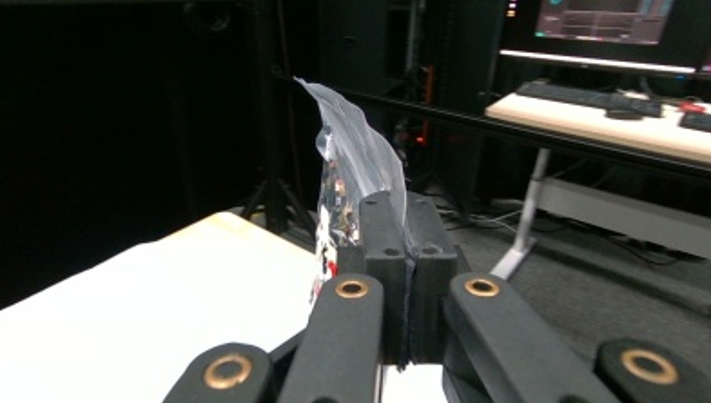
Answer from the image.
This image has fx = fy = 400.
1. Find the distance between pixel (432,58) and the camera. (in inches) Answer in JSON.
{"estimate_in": 76.6}
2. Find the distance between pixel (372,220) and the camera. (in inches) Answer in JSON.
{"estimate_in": 3.7}
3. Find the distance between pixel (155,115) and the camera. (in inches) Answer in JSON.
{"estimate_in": 51.6}
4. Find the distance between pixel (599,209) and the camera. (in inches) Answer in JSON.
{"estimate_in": 59.3}
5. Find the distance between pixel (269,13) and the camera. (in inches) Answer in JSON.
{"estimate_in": 54.3}
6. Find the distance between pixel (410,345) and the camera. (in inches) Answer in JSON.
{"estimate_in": 3.3}
